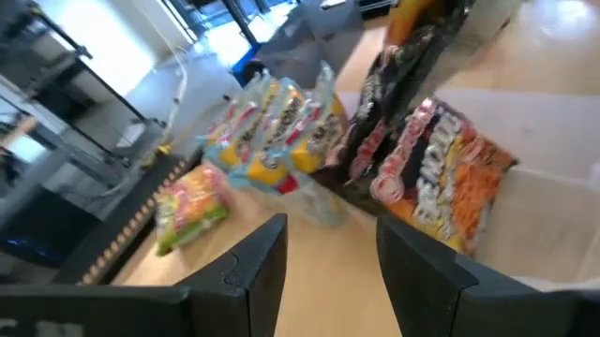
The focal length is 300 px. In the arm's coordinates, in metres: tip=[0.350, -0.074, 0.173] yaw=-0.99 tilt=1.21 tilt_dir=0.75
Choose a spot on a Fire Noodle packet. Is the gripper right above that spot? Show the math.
Fire Noodle packet: at (434, 185)
Where the gripper would land: below the picture
Offset right in the picture ≈ 0.051 m
Offset up in the picture ≈ 0.094 m
Picture right, in the arm's axes = (cos(yaw), sin(yaw)) = (cos(-0.99), sin(-0.99)) = (0.549, -0.836)
Picture up, in the arm's axes = (-sin(yaw), cos(yaw)) = (0.836, 0.549)
Move = offset right · picture right + offset up · picture up = 0.051 · (0.549, -0.836) + 0.094 · (0.836, 0.549) = (0.107, 0.009) m
Goal = tip + move = (0.350, -0.074) + (0.107, 0.009) = (0.457, -0.065) m
Distance to move = √(0.107² + 0.009²) = 0.107 m
Lined up (within 0.02 m)? 0.107 ≥ 0.02, so no
